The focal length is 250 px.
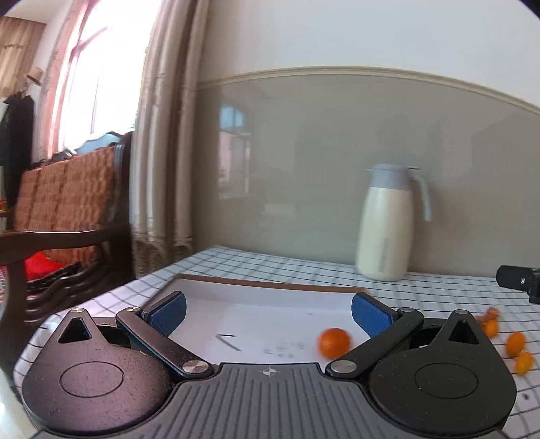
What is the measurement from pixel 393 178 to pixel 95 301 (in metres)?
0.655

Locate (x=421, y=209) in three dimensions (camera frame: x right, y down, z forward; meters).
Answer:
(0.407, -0.064, 0.586)

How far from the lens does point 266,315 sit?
0.388 metres

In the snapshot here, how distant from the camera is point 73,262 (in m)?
0.773

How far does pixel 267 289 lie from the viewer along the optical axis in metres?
0.411

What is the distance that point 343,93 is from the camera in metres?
0.607

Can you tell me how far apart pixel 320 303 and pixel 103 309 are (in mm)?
371

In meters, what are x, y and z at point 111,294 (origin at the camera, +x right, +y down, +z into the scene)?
(-0.296, 0.116, 0.395)

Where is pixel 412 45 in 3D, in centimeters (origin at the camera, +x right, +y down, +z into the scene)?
(42.9, -56.4, 50.4)

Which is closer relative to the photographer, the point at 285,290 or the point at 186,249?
the point at 285,290

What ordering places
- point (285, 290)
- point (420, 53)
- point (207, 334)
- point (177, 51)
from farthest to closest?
1. point (177, 51)
2. point (420, 53)
3. point (285, 290)
4. point (207, 334)

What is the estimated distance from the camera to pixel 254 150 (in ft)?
2.363

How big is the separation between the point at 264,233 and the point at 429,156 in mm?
528

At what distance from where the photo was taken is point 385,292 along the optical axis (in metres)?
0.489

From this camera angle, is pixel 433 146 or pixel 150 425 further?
pixel 433 146

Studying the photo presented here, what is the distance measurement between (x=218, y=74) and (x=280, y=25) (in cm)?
27.9

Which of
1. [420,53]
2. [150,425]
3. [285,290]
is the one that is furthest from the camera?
[420,53]

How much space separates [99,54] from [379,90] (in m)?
1.711

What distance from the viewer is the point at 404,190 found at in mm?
511

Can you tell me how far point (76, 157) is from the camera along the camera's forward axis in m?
0.872

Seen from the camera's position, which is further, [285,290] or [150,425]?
[285,290]

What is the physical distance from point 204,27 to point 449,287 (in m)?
1.095

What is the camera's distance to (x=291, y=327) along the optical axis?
357 mm
